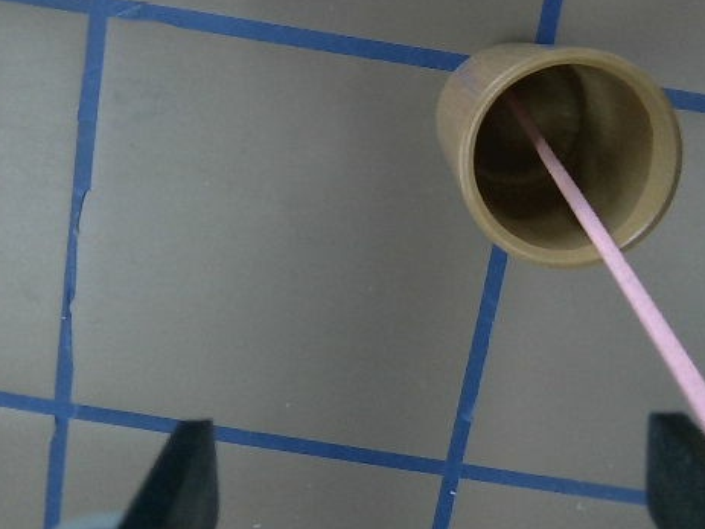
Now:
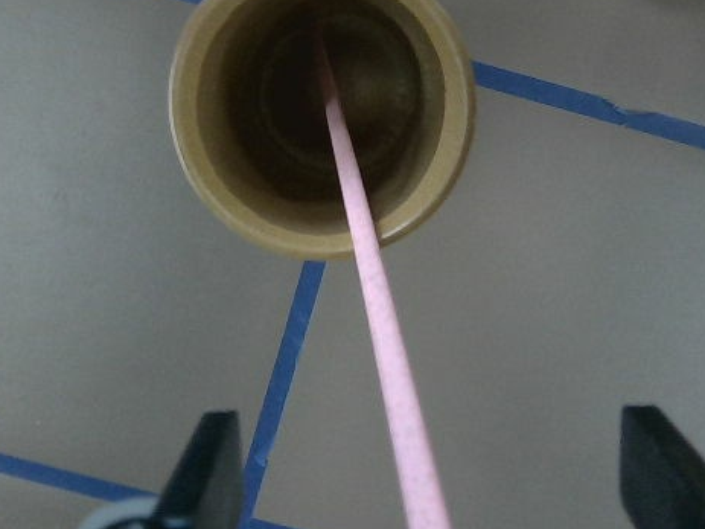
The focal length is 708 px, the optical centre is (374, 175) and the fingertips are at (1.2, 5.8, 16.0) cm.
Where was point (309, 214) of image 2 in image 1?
[541, 230]
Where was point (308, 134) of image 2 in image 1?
[492, 156]
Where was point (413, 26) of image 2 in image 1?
[604, 79]
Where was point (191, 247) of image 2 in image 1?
[399, 254]
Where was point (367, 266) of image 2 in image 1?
[622, 272]
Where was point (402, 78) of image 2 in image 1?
[566, 104]
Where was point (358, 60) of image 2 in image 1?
[532, 98]
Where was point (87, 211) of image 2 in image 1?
[316, 234]
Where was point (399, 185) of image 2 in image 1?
[609, 201]
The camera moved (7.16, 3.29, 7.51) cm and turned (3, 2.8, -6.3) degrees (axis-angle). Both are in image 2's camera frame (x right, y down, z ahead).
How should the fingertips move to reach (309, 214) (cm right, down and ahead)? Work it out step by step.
Same point in image 1: (541, 230)
Lens distortion: small
Corrected for the turn = (541, 230) rotated by (-3, -2.8, 6.3) degrees = (497, 283)
Shift in x = 497 - 309 = 188 px
Pixels from centre = 497 - 374 = 123 px
Depth = (focal length * move right - pixels from centre * move ahead) / shift = (708 * 7.16 - 123 * 7.51) / 188 = (5069.28 - 923.73) / 188 = 4145.55 / 188 = 22.1 cm
Right of the camera = (x - centre x) * depth / focal length = (309 - 374) * 22.1 / 708 = -2.0 cm
Down from the camera = (y - centre y) * depth / focal length = (214 - 175) * 22.1 / 708 = 1.2 cm
From the fingertips = (right, down, depth) - fingertips = (-2.0, 1.2, 22.1) - (1.2, 5.8, 16.0) = (-3.2, -4.6, 6.1) cm
Between the fingers? no
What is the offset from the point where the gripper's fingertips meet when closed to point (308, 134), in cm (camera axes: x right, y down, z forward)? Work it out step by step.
Same point in image 1: (492, 156)
Lens distortion: small
Corrected for the turn = (492, 156) rotated by (-3, -2.8, 6.3) degrees = (456, 204)
Shift in x = 456 - 308 = 148 px
Pixels from centre = 456 - 374 = 82 px
Depth = (focal length * move right - pixels from centre * move ahead) / shift = (708 * 7.16 - 82 * 7.51) / 148 = (5069.28 - 615.82) / 148 = 4453.46 / 148 = 30.1 cm
Right of the camera = (x - centre x) * depth / focal length = (308 - 374) * 30.1 / 708 = -2.8 cm
Down from the camera = (y - centre y) * depth / focal length = (134 - 175) * 30.1 / 708 = -1.7 cm
From the fingertips = (right, down, depth) - fingertips = (-2.8, -1.7, 30.1) - (1.2, 5.8, 16.0) = (-4.0, -7.5, 14.1) cm
Between the fingers? no
